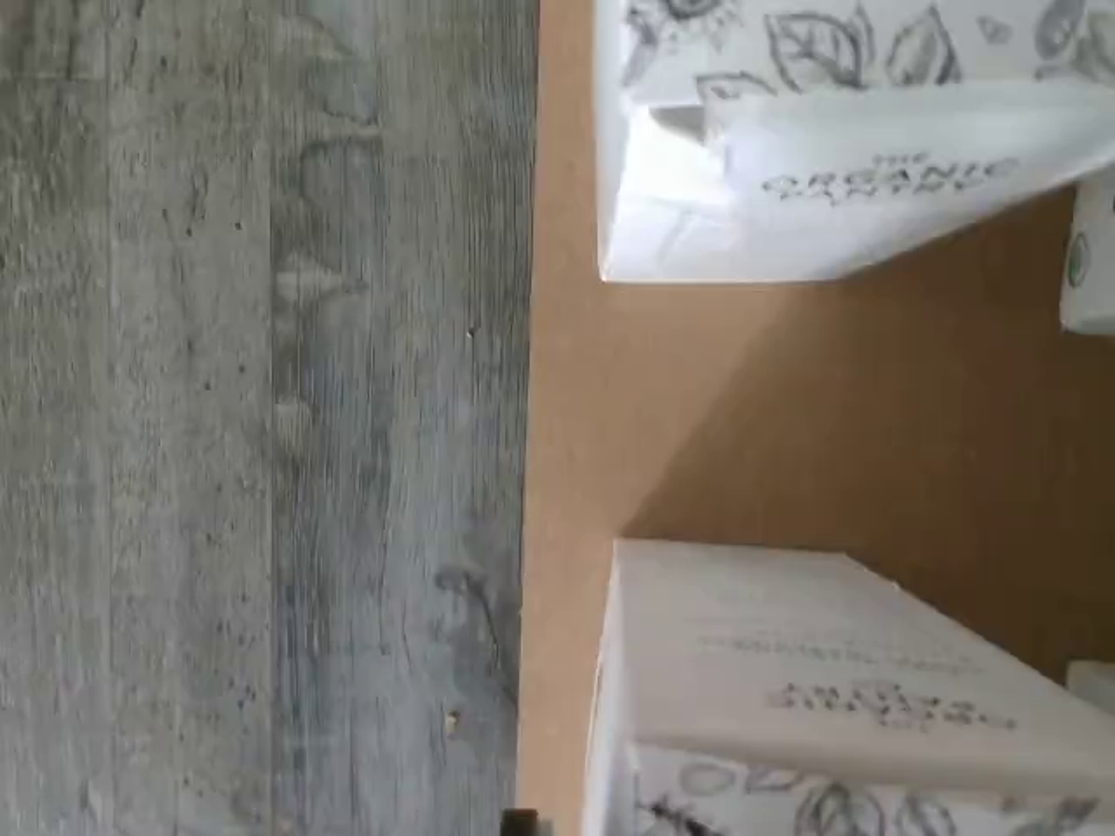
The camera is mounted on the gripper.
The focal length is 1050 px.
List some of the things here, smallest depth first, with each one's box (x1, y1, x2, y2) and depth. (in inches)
white paper box: [596, 0, 1115, 282]; 4.5 in
white paper box: [582, 542, 1115, 836]; 5.4 in
brown cardboard sheet: [519, 0, 1115, 836]; 11.5 in

